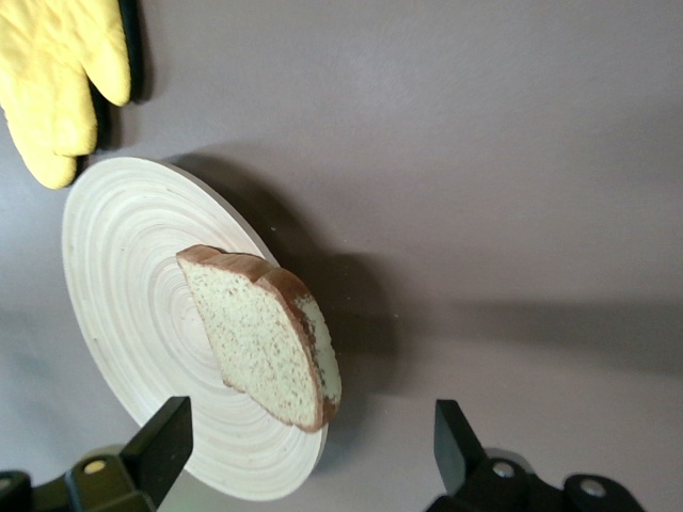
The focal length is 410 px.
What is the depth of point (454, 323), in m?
0.237
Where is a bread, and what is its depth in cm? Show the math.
Position in the image: (260, 341)
Edge pixels: (236, 253), (305, 431)
Size in the image = sqrt((305 - 236)**2 + (431 - 253)**2) = 191 px
Actual size ~ 11.2 cm
Depth = focal length * actual size / size in the image = 410 * 11.2 / 191 = 24.0 cm
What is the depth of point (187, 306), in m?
0.349
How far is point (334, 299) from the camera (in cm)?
27.7
